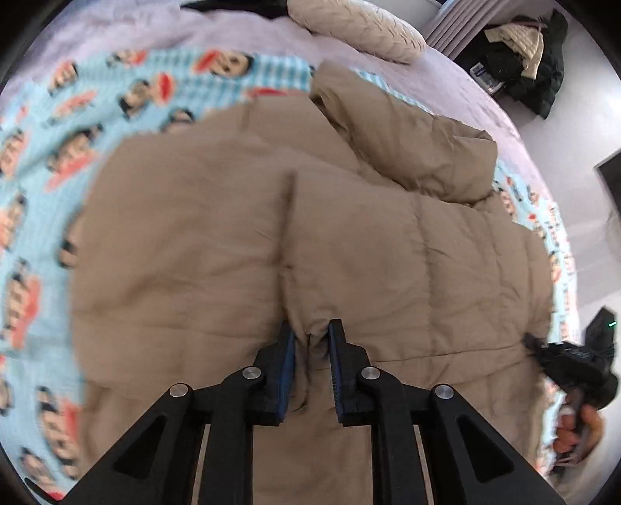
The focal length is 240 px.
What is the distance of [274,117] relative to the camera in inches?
6.09

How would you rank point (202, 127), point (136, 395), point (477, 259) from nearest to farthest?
point (136, 395), point (202, 127), point (477, 259)

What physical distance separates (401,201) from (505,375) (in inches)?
7.50

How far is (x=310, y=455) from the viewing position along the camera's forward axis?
0.337 ft

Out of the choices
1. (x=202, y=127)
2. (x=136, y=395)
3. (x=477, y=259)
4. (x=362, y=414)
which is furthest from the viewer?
(x=477, y=259)

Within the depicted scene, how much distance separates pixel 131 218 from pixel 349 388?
137 millimetres

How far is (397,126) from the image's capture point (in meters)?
0.17

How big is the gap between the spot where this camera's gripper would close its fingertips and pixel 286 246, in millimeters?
47

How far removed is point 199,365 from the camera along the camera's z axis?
4.25 inches

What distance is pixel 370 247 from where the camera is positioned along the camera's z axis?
0.14m

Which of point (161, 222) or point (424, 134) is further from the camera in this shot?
point (424, 134)

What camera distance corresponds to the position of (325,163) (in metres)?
0.16

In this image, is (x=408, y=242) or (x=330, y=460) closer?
(x=330, y=460)

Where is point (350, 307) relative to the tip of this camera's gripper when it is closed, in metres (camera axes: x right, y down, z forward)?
(0.021, -0.012, -0.003)

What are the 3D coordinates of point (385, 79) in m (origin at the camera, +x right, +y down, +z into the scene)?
(0.129, -0.327, 0.315)

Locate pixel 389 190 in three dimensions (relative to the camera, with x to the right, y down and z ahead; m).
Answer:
(0.058, -0.056, 0.169)

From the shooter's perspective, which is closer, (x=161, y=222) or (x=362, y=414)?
(x=362, y=414)

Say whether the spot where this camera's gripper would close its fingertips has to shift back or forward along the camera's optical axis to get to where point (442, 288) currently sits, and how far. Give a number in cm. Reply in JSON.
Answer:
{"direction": "forward", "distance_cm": 2.2}

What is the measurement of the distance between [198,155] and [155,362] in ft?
0.40

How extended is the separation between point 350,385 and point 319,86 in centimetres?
22.6

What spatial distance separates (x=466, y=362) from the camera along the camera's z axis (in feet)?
0.47

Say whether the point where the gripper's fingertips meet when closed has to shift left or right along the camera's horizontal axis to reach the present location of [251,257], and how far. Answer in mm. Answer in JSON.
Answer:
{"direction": "left", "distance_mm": 33}

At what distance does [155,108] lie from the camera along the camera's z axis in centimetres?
16.4

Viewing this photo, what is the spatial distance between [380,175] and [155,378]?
21.9 centimetres

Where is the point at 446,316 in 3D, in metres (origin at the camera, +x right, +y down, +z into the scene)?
(0.095, 0.036, 0.148)

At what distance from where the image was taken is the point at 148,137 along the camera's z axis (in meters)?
0.12

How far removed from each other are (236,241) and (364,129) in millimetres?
138
